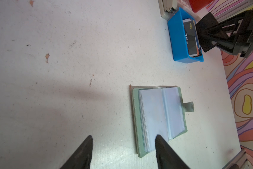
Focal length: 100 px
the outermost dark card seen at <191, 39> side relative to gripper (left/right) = right
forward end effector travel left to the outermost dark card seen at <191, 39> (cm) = 21.5
